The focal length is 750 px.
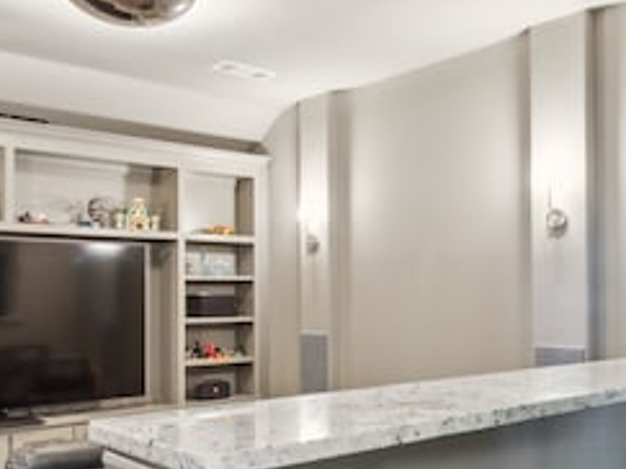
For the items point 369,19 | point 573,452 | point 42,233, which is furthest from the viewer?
point 42,233

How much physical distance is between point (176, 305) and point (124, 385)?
67cm

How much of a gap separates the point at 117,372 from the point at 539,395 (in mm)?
3963

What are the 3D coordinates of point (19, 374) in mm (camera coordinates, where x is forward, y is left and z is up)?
(4635, 1768, -867)

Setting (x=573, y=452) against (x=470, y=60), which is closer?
(x=573, y=452)

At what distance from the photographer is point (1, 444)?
4346 mm

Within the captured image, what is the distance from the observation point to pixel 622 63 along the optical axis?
3785mm

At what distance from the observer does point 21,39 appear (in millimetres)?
4353

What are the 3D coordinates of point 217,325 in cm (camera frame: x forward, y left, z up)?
(585, 72, -72)

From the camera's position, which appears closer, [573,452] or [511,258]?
[573,452]

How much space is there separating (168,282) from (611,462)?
3980 millimetres

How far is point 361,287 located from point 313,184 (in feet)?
2.84

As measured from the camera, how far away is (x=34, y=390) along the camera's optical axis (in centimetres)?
468

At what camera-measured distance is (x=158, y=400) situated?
5.42 meters

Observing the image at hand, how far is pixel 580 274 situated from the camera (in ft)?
12.4

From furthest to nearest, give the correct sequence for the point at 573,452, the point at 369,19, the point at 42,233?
1. the point at 42,233
2. the point at 369,19
3. the point at 573,452

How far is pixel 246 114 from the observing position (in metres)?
5.85

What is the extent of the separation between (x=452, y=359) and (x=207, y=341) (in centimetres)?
209

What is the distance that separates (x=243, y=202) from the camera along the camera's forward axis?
604 cm

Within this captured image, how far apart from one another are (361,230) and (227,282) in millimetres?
1199

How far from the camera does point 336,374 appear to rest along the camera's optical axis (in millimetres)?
5299

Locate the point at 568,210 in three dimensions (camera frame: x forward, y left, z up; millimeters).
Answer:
(3856, -1327, 118)
